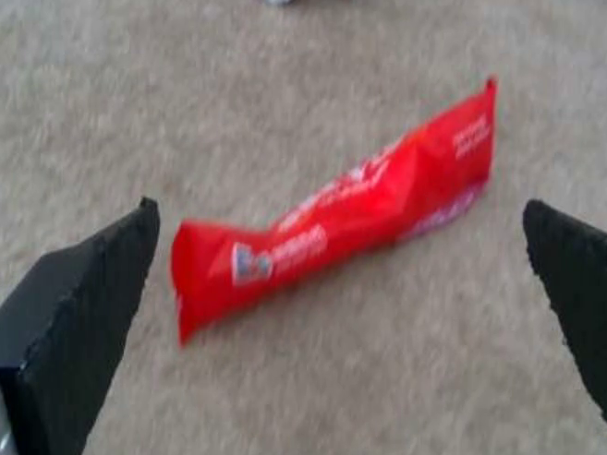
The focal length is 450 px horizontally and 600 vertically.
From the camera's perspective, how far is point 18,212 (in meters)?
0.268

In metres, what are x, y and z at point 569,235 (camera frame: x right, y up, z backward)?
(0.064, -0.001, -0.105)

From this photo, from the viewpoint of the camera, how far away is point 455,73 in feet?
1.260

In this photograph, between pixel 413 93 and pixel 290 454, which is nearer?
pixel 290 454

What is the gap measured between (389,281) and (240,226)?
0.094m

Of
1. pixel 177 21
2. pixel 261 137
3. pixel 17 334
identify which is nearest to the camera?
pixel 17 334

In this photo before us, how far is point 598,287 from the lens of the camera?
0.313 feet

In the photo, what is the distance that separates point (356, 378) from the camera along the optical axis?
231mm

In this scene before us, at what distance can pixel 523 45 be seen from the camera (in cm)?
41.6

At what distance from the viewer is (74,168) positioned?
0.290 meters

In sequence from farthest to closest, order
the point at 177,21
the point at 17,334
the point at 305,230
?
the point at 177,21 → the point at 305,230 → the point at 17,334

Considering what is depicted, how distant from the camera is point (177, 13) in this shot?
395 millimetres

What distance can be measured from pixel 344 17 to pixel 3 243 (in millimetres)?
306

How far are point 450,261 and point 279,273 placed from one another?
0.110 metres

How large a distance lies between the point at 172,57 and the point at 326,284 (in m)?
0.203

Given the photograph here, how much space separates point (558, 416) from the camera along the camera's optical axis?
0.229m

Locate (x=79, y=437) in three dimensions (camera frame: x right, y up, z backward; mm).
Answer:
(-43, -30, -86)

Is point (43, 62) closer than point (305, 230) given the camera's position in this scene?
No

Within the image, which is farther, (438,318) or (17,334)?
(438,318)

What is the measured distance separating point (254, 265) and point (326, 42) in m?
0.213

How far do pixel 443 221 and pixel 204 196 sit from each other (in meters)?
0.155

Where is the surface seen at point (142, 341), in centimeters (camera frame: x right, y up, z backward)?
(-8.3, -4.4, -23.1)

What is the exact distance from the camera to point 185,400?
0.714ft
